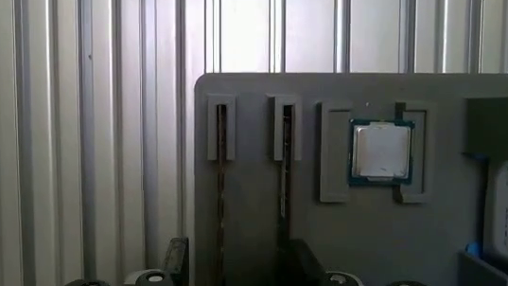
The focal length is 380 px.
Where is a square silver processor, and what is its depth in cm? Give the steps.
Location: (382, 143)
Opposite edges: (381, 122), (381, 180)
Span in pixels = 180 - 122 = 58 px
Physical span ~ 3.3 cm
Distance = focal length * physical span / span in pixels = 380 * 3.3 / 58 = 21.6 cm
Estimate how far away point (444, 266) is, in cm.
22.4
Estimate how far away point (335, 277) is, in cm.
11.1
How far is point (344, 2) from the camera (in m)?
0.225
